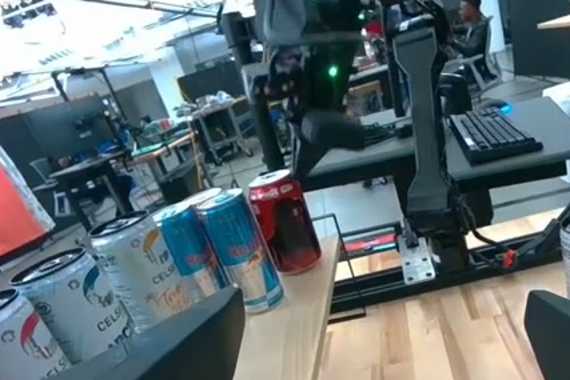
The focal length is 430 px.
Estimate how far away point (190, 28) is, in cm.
475.8
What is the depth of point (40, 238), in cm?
431.4
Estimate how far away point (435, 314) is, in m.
0.640
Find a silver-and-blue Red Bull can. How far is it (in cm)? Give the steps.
Position in the image: (228, 220)
Endpoints: (218, 195), (266, 308)
Apparent size = sqrt((266 - 218)^2 + (308 - 195)^2) = 123 px
True size: about 13.6 cm
Distance = focal length * true size / apparent size = 430 * 13.6 / 123 = 47.5 cm
